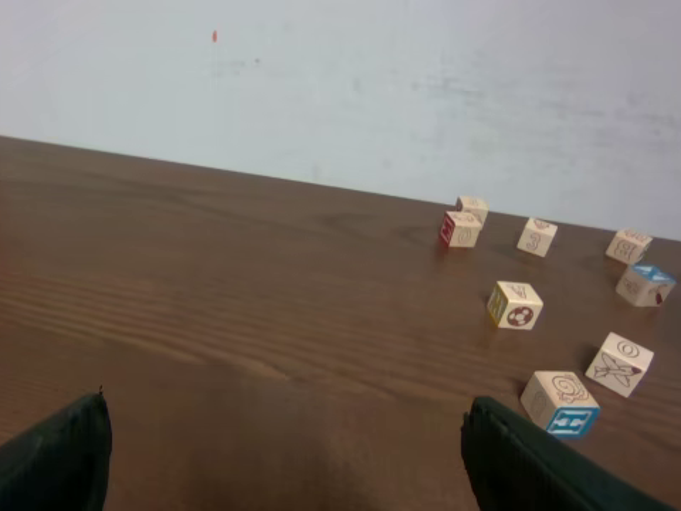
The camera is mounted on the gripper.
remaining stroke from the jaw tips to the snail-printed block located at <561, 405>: 6 in
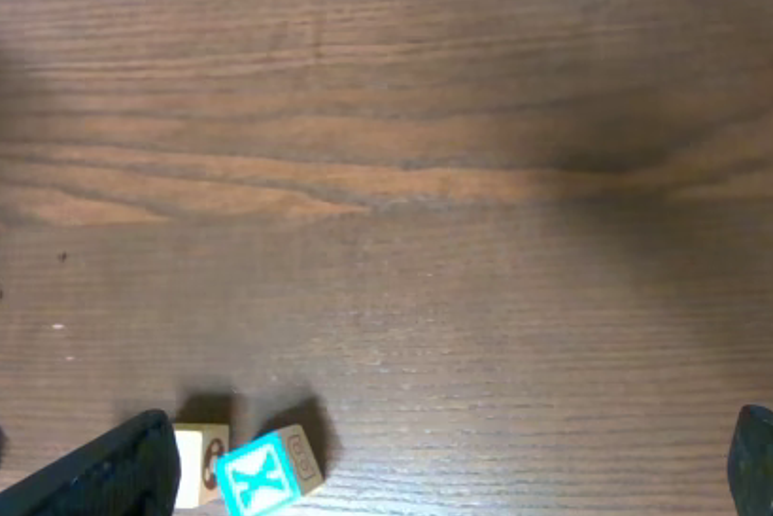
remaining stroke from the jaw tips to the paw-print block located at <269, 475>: 4 in
